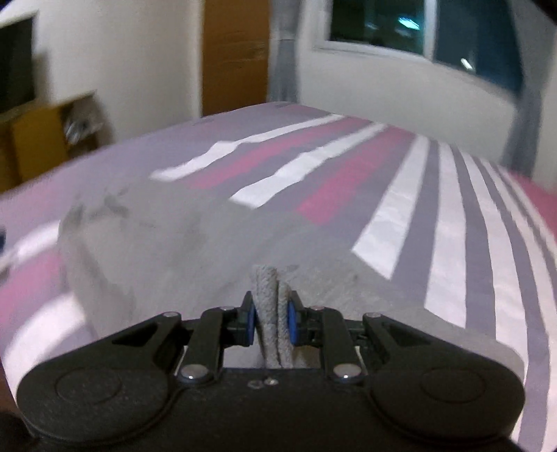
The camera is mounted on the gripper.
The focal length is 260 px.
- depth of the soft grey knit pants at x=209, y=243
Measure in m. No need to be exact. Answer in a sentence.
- The z-distance from the camera to the soft grey knit pants at x=209, y=243 is 0.29 metres.
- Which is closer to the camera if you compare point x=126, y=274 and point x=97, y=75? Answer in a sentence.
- Out of point x=126, y=274 and point x=97, y=75, closest to the camera is point x=126, y=274.
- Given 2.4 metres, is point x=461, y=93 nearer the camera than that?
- Yes.
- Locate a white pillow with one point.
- This image doesn't seem to have a white pillow in it.
